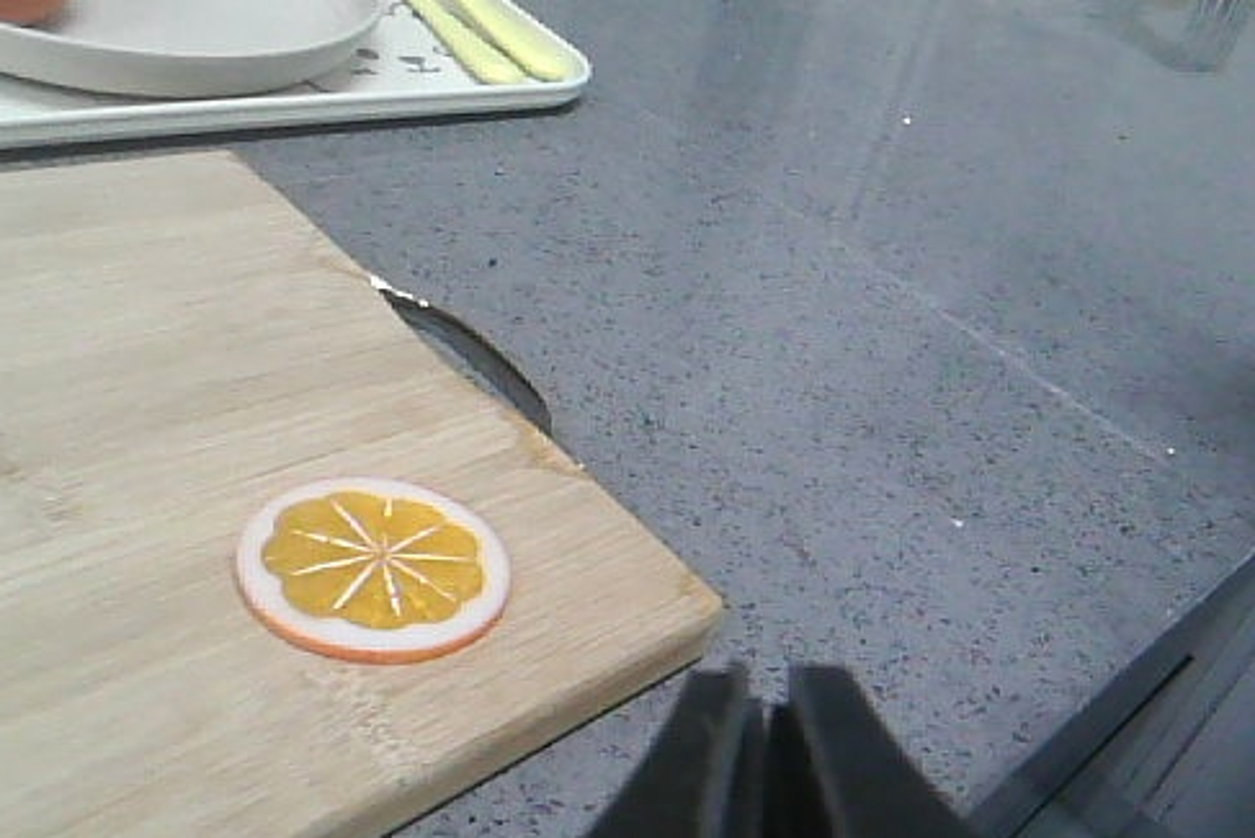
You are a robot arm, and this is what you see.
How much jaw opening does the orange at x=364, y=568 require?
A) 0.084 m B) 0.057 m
B)

